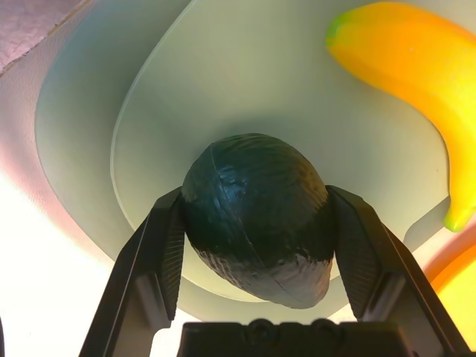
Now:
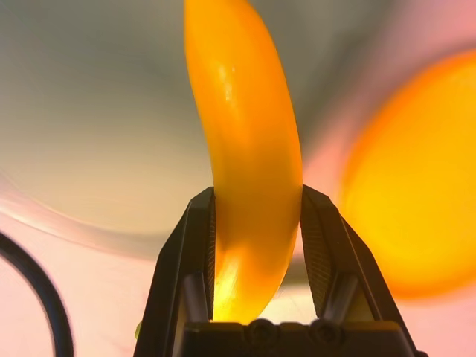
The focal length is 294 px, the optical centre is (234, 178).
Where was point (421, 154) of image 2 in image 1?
out of view
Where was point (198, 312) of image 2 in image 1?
on the gripper
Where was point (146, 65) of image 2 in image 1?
[329, 131]
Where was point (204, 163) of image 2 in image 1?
hidden
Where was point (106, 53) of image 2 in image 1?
[300, 101]
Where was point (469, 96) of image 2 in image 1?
out of view
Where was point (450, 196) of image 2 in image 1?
out of view
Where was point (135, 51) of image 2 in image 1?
[328, 112]
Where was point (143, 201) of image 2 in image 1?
hidden
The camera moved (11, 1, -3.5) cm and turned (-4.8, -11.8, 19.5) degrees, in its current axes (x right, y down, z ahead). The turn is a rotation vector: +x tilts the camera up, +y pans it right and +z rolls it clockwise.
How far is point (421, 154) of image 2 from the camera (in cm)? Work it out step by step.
Match in image 1: out of view, so can't triangulate
Depth by eye ≈ 20.2 cm
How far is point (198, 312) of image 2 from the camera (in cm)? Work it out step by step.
Match in image 1: it moves with the camera, so can't triangulate
Depth by eye ≈ 8.2 cm
